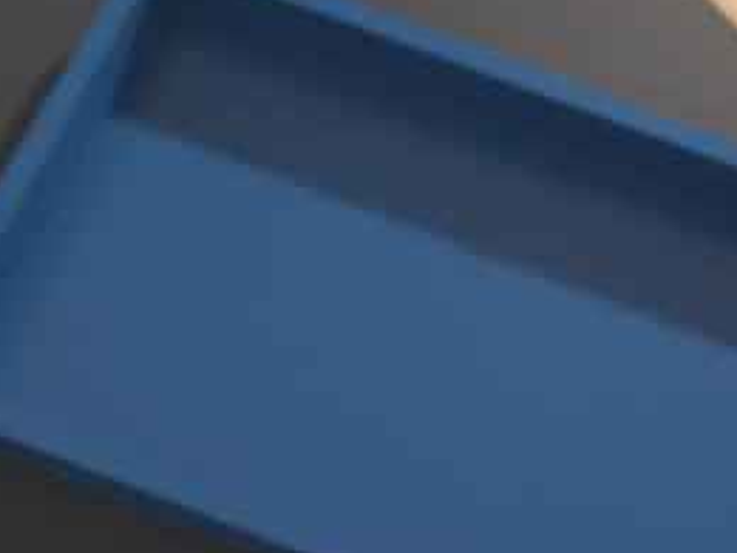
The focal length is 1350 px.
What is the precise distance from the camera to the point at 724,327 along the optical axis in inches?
16.36

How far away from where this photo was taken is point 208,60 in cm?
44.4

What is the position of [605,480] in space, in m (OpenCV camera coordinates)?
(0.069, 0.060, 0.396)

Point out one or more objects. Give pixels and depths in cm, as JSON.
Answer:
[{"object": "tray", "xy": [437, 336], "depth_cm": 41.1}]

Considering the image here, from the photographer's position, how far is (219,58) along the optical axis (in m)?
0.44

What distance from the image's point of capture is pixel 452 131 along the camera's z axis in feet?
1.44

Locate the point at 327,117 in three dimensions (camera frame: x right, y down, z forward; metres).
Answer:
(-0.013, -0.051, 0.438)

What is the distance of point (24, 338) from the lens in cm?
40.7

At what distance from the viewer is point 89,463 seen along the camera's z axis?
0.37 metres

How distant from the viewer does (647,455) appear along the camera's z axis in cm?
40.0

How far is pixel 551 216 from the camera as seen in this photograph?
1.403 feet
